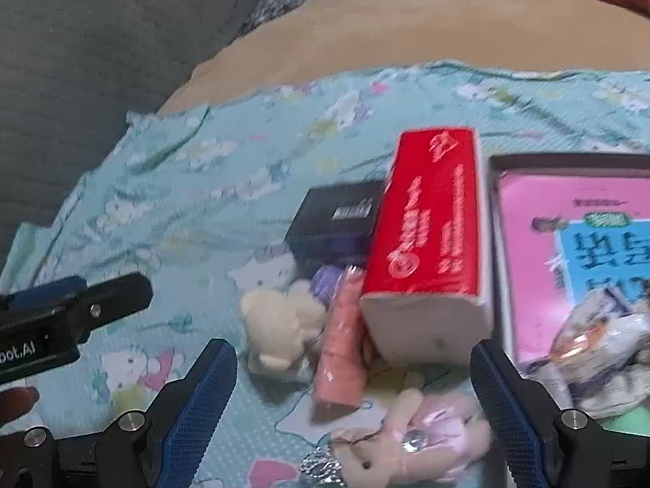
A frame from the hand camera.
- In the picture, if the red tissue pack slid a little to the right, would the sideways gap between the red tissue pack and the cream plush widen?
- Yes
- If you packed items into a bag while scanning the picture left to right, would the red tissue pack go in after the cream plush?
- Yes
- After turning the picture upside down, would the cream plush end up nearer the bottom edge than the red tissue pack?
- No
